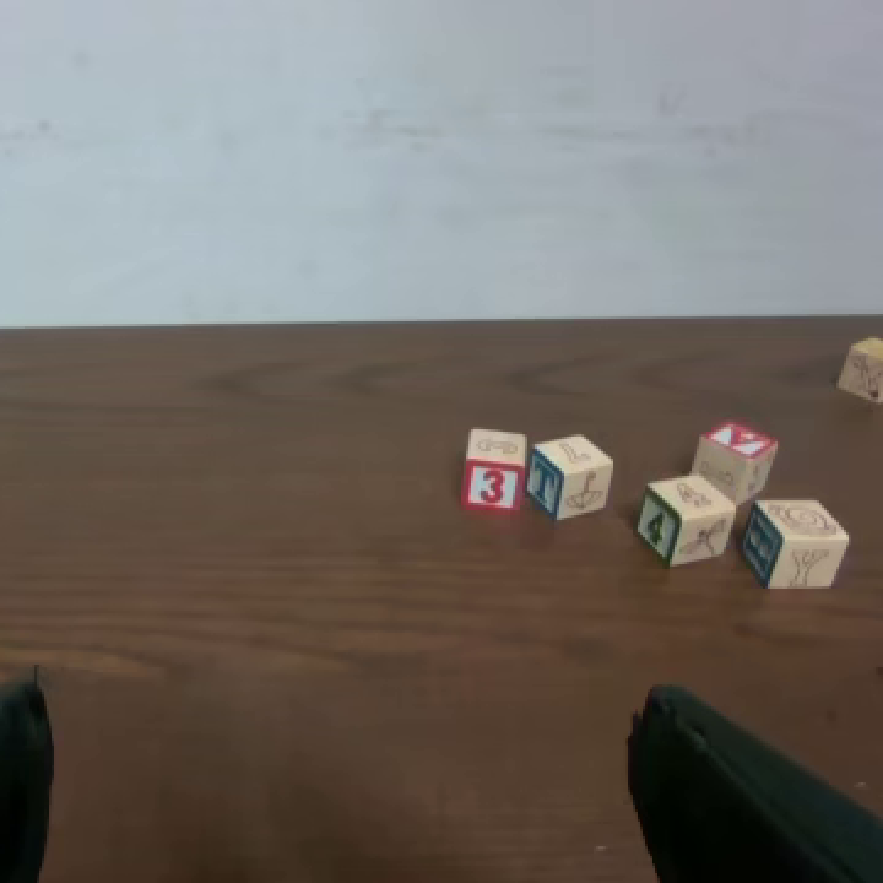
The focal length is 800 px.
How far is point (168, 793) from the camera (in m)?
0.270
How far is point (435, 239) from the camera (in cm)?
60.0
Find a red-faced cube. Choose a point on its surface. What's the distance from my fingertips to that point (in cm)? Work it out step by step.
Where the fingertips would meet: pixel (337, 724), depth ≈ 9.5 cm
Red-faced cube: pixel (499, 450), depth ≈ 40.9 cm
Forward = object depth - fingertip depth = 40.9 - 9.5 = 31.4 cm
Right of the fingertips ≈ 8.0 cm
Down from the fingertips ≈ -3.0 cm
Total distance = sqrt(forward^2 + right^2 + down^2) = sqrt(31.4^2 + 8.0^2 + (-3.0)^2) = 32.5 cm
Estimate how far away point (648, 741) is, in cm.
9.1
